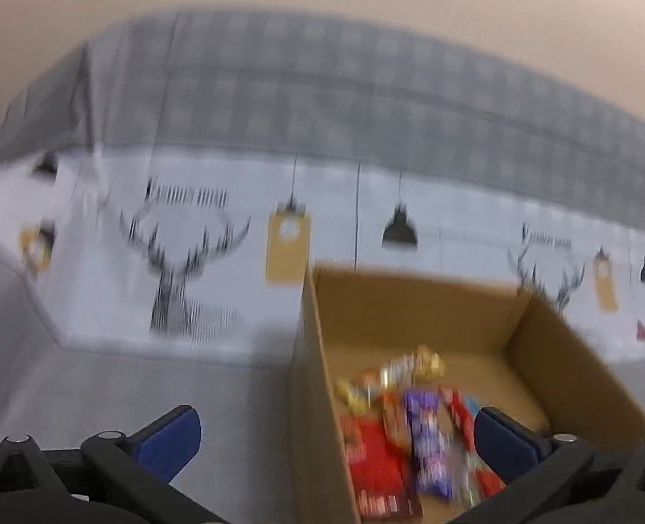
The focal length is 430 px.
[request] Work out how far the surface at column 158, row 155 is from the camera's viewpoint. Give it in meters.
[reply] 0.601 m
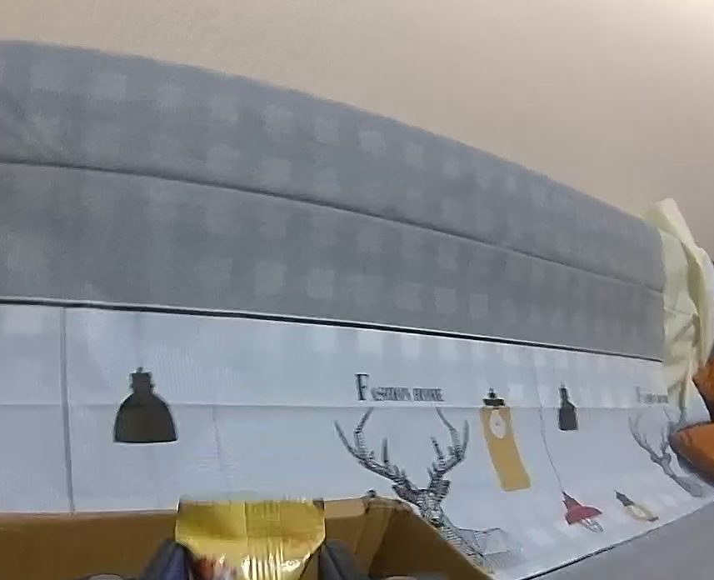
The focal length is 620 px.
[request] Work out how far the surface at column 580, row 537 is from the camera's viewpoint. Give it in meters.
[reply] 0.697 m
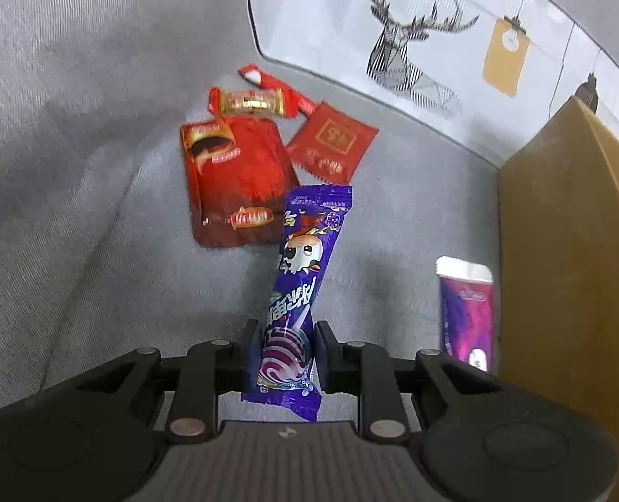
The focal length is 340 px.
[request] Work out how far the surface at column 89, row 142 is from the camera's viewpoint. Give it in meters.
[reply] 0.146 m
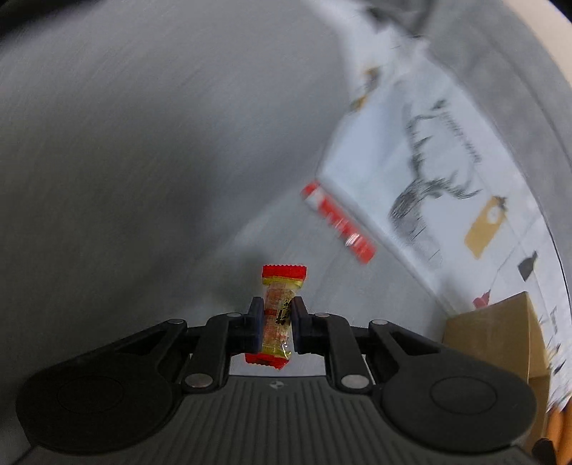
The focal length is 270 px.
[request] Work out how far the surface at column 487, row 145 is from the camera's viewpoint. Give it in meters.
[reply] 0.338 m
